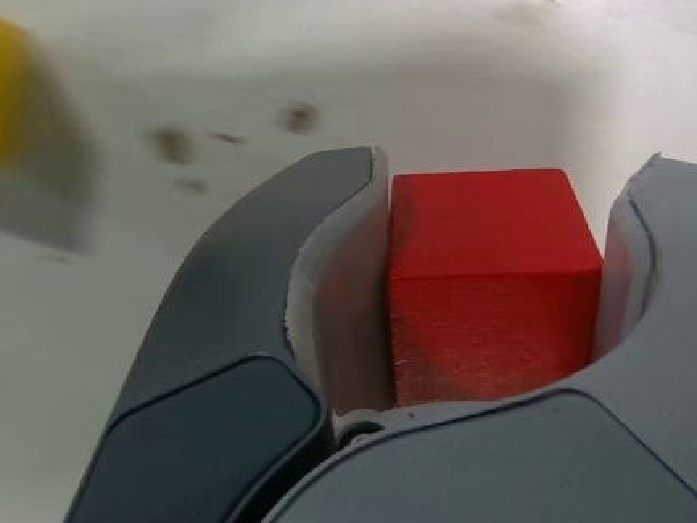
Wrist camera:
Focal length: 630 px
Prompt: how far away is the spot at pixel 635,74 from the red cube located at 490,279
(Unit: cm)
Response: 9.1cm.

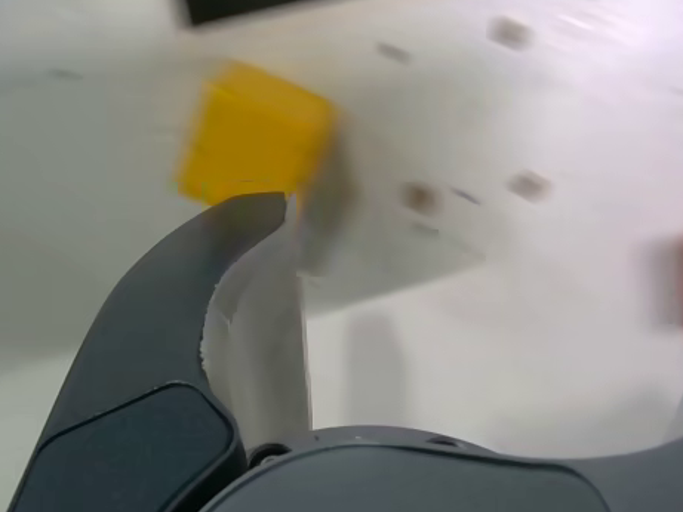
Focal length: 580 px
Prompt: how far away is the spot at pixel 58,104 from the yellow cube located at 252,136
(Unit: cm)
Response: 9.7cm.

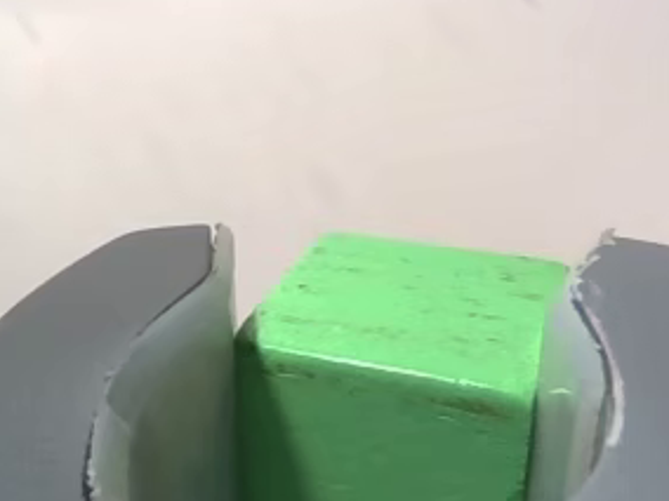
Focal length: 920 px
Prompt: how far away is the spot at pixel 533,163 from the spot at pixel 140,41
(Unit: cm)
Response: 12.0cm.

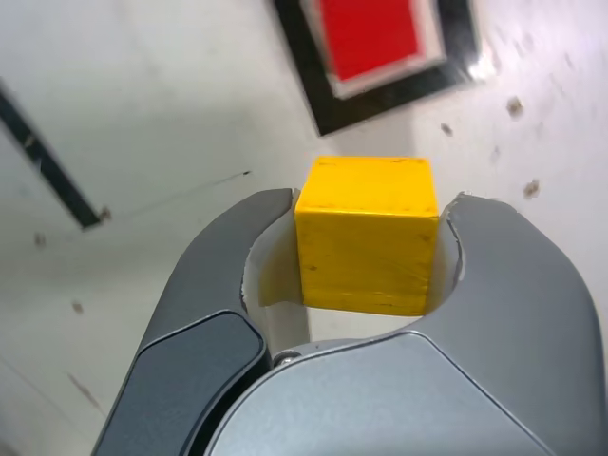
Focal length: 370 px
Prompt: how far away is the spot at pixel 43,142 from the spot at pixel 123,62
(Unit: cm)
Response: 8.2cm.

